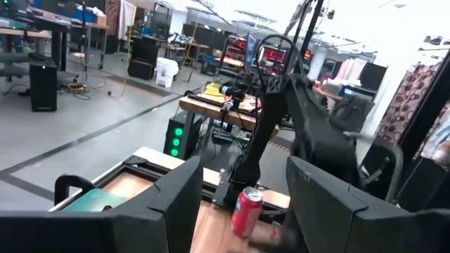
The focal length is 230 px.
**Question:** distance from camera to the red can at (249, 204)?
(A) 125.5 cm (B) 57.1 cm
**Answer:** B

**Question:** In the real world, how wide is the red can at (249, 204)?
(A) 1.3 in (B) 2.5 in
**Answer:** B

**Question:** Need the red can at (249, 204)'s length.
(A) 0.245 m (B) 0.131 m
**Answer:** B

